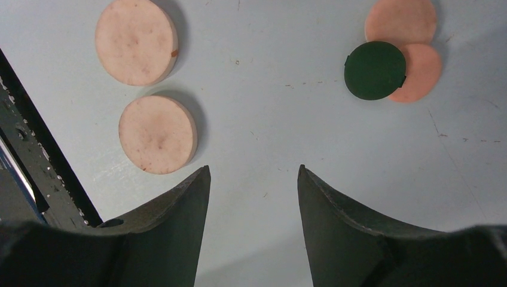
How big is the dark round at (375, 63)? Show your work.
Actual size ≈ 5.1 cm
Edges: (375, 41), (375, 100)
Apparent size = 100 − 41 = 59 px
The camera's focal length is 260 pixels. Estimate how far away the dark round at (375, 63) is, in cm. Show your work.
Distance = focal length × actual size ÷ apparent size = 260 × 5.1 ÷ 59 = 22.5 cm
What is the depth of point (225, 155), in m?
0.28
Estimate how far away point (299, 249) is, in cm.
29.2
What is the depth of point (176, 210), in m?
0.09
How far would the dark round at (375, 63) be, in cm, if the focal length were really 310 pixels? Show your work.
Distance = focal length × actual size ÷ apparent size = 310 × 5.1 ÷ 59 = 26.8 cm
